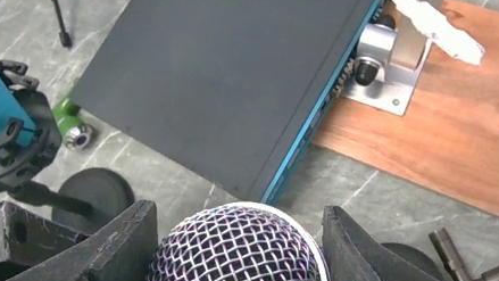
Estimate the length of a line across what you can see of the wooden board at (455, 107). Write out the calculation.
Actual span: about 21.9 cm
Edge pixels: (427, 187), (491, 10)
Span in pixels = sqrt((491 - 427)^2 + (187 - 10)^2) = 188 px
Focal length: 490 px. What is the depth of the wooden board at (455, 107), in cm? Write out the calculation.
Depth = focal length * actual span / span in pixels = 490 * 21.9 / 188 = 57.1 cm
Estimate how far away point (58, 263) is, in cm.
9.5
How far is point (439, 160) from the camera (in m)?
0.53
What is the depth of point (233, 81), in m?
0.56
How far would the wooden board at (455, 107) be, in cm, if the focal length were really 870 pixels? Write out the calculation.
Depth = focal length * actual span / span in pixels = 870 * 21.9 / 188 = 101.3 cm
